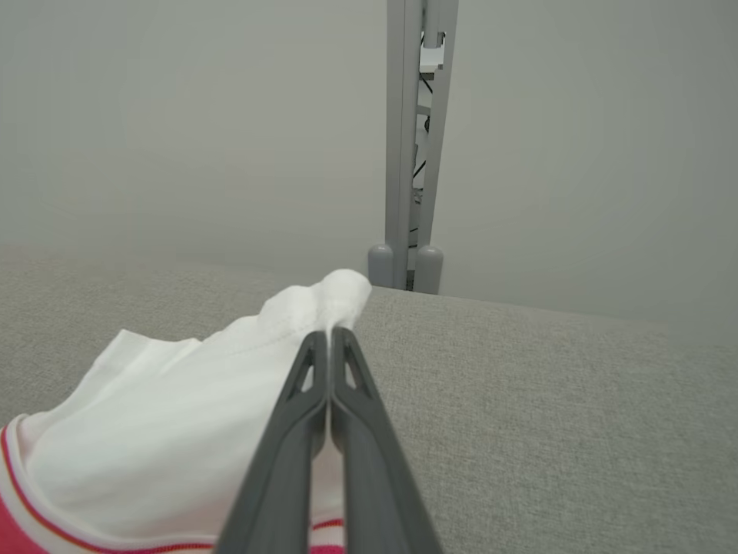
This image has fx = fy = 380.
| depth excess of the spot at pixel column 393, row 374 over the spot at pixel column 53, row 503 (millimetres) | 120 |
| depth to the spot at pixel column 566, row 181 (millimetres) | 482 |
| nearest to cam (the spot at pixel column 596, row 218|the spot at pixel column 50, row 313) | spot at pixel column 50, row 313 |
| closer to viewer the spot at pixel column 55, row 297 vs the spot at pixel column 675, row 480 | spot at pixel column 675, row 480 |
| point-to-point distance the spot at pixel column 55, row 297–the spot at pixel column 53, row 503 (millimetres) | 270 |
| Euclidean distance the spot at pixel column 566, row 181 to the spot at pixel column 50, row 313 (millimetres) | 551 |
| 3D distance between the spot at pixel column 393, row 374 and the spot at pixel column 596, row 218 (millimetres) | 390 |
